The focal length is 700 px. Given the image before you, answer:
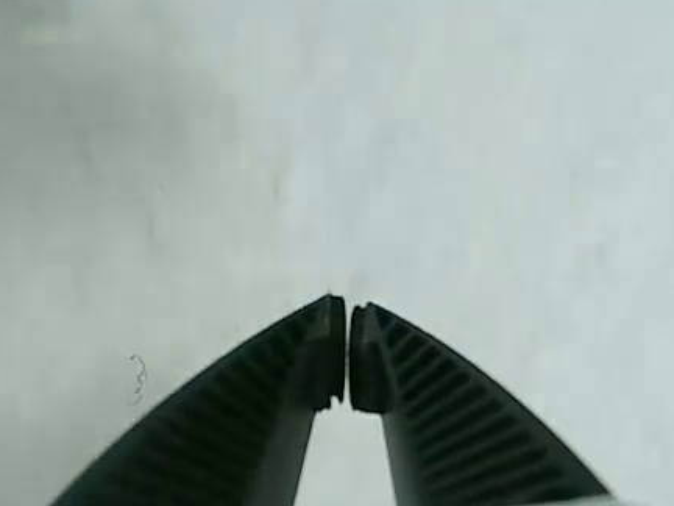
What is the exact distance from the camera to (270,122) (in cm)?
21.1

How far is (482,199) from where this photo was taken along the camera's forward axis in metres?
0.213

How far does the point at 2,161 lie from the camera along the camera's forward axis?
0.210 metres

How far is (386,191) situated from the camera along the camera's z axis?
0.213 metres

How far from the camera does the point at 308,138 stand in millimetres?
211

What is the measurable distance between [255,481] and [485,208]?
0.463ft

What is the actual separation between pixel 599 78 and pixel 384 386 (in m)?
0.146

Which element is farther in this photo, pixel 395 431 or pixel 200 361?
pixel 200 361

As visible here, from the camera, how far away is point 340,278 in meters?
0.213

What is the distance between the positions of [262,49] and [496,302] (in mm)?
105

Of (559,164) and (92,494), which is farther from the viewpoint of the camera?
(559,164)

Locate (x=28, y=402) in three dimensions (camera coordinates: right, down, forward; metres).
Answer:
(-0.090, 0.043, 0.216)

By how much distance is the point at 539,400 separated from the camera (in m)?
0.219

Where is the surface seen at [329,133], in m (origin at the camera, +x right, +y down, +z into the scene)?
(-0.002, -0.036, 0.211)

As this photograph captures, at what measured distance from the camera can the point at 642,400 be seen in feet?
0.721

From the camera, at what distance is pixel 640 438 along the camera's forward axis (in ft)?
0.724

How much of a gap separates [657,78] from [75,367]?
19.8 cm

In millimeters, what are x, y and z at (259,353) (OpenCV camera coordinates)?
(-12, 16, 114)

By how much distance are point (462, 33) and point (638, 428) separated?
0.136 meters

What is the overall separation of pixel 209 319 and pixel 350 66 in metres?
0.087
